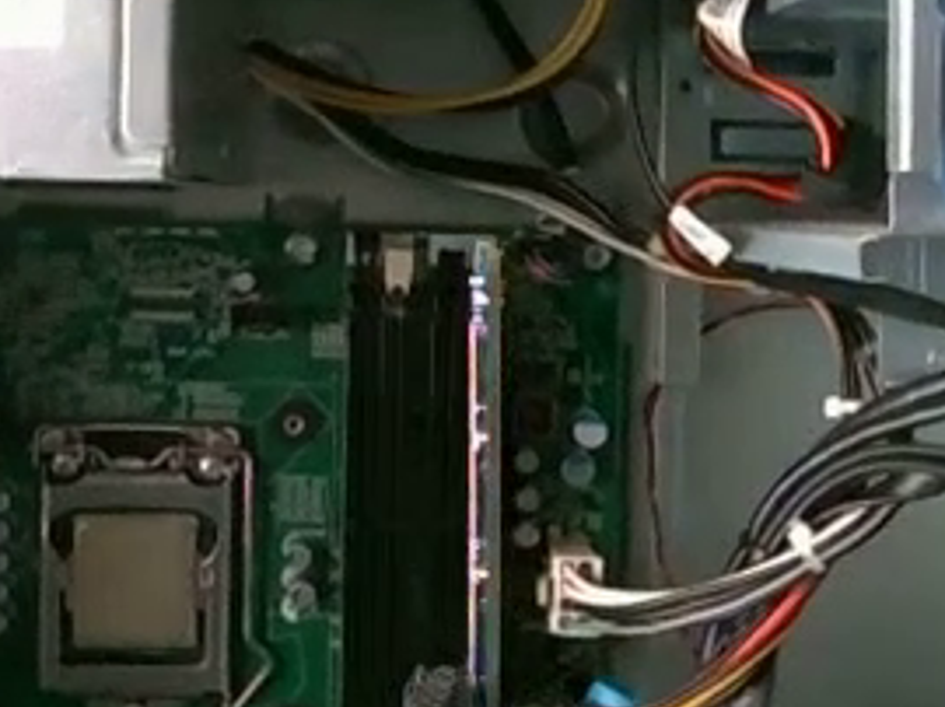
Side to side, the width of the CPU socket at 141,502 is about 0.047 meters.
